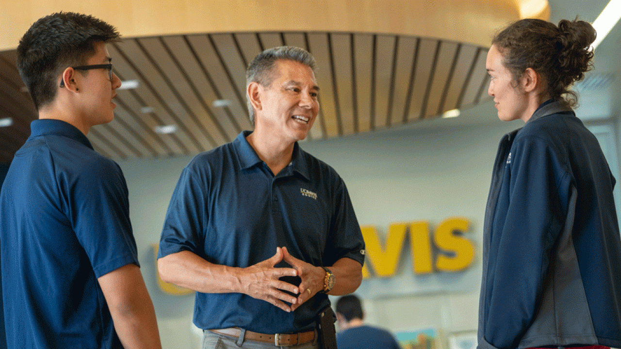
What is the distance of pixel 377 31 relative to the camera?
170 inches

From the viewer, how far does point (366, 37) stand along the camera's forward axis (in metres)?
4.48

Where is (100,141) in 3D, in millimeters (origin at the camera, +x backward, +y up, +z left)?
(-7574, 468, 2961)

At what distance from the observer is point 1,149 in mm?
7441

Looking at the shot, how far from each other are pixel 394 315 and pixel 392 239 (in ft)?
4.19

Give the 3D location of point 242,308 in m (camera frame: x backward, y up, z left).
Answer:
(-2.02, -0.50, 0.26)

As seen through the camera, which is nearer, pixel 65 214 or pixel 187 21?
pixel 65 214

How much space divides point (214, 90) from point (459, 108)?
10.4 feet

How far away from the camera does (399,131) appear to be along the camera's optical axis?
9594mm

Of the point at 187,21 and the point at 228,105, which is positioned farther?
the point at 228,105

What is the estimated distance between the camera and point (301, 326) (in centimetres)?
208

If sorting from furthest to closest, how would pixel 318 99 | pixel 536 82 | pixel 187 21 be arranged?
pixel 318 99, pixel 187 21, pixel 536 82

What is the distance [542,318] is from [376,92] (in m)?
4.63

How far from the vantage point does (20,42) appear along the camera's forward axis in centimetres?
163

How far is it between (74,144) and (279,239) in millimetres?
891

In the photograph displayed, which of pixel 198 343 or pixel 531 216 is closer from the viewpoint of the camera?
pixel 531 216

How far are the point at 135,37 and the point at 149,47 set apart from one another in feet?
0.98

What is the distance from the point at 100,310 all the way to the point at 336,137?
826cm

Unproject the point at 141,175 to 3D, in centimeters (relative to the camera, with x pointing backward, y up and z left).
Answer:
(-959, -1, 301)

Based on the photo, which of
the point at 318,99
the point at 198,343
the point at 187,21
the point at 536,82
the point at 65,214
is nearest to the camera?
the point at 65,214

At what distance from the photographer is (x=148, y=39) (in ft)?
14.0

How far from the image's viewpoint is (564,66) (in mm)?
1801

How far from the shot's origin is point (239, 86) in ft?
18.5
